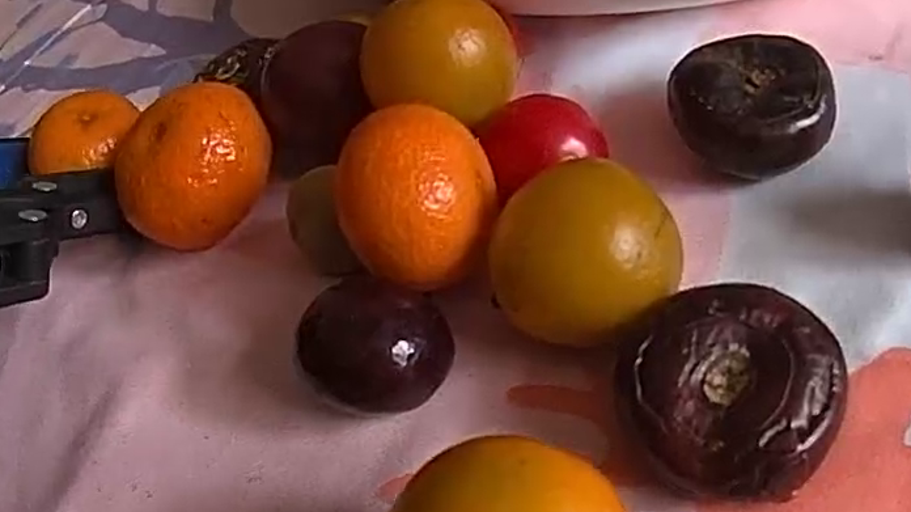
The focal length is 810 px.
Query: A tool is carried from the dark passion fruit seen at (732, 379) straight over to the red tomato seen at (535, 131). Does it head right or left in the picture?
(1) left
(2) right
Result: (1)
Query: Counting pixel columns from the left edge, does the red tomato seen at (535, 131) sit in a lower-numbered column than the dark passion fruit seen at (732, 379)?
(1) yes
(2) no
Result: (1)
